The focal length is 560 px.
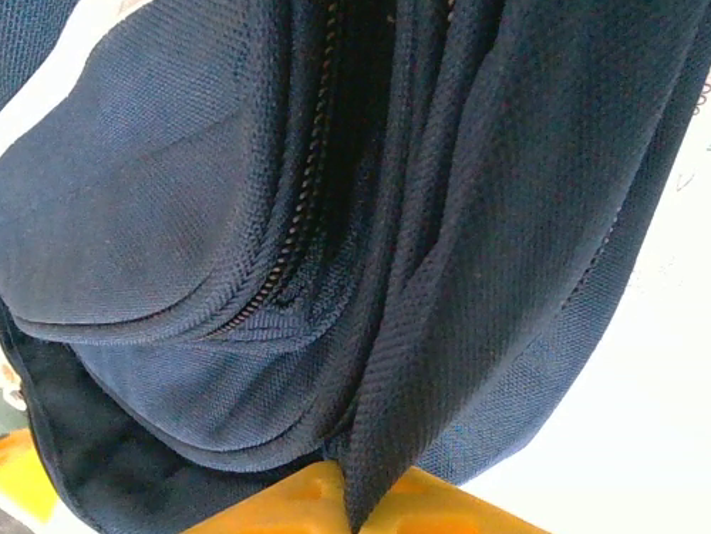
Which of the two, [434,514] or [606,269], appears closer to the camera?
[434,514]

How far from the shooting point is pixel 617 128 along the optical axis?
0.262 feet

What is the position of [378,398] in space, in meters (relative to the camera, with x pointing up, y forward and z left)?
(-0.018, 0.078, -0.003)

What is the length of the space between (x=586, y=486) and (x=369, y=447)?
0.120 m

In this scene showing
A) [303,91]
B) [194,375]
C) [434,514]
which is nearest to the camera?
[434,514]

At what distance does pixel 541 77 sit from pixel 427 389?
0.149 ft

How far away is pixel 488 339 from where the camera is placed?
0.082 metres

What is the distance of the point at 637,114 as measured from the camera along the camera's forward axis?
0.080 m

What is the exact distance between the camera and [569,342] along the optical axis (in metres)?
0.118

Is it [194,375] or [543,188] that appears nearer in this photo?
[543,188]

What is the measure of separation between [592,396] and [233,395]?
0.329 feet

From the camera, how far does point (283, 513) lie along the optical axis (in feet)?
0.236

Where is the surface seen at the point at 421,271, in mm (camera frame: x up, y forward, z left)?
(-1, 81, -10)

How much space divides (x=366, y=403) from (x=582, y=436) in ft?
0.359

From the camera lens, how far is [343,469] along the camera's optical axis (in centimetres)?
8.5

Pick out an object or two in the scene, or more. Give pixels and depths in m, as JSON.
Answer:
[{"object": "dark zipper", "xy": [299, 221], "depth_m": 0.102}]

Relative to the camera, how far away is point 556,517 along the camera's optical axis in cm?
17.6

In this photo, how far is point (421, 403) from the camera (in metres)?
0.078
